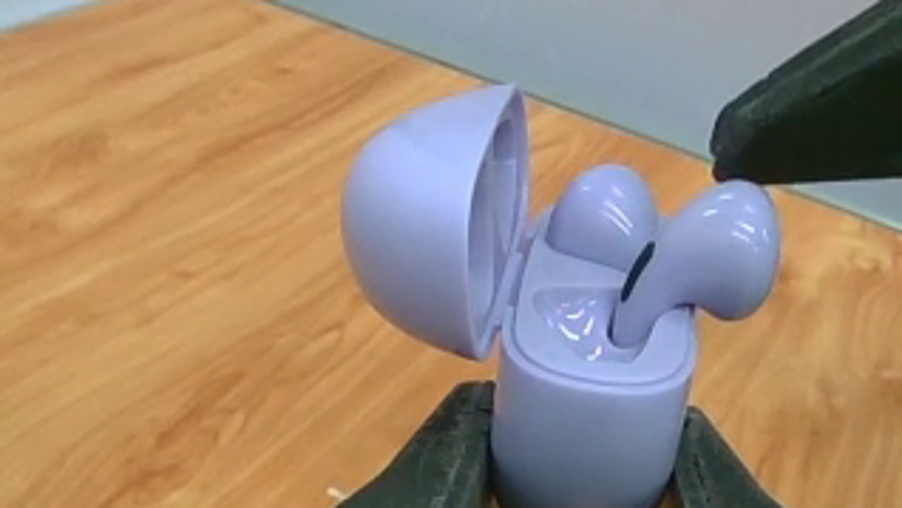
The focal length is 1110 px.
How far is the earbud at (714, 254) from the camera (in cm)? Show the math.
True size ≈ 1.7 cm
Edges: (628, 277), (779, 238)
Size in pixels = √((779 − 628)² + (277 − 238)²) = 156 px
Depth = focal length × true size / size in pixels = 1110 × 1.7 / 156 = 12.1 cm
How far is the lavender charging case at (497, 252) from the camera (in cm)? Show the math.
True size ≈ 4.8 cm
Edges: (409, 113), (657, 507)
Size in pixels = √((657 − 409)² + (507 − 113)²) = 466 px
Depth = focal length × true size / size in pixels = 1110 × 4.8 / 466 = 11.4 cm
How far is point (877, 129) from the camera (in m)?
0.12
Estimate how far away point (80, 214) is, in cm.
54.3
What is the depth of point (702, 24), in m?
0.78
